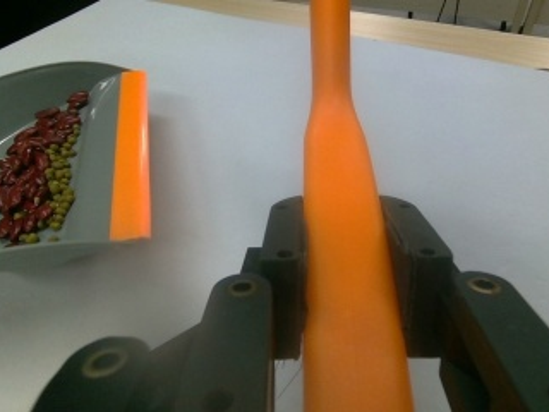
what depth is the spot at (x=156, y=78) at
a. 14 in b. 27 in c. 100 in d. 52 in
a

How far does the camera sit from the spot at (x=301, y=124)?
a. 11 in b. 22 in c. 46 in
a

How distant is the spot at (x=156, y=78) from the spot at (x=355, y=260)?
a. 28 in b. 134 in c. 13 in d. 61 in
c

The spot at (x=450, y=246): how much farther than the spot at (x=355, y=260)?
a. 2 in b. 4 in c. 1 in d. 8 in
b

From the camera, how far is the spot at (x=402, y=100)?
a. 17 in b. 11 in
b

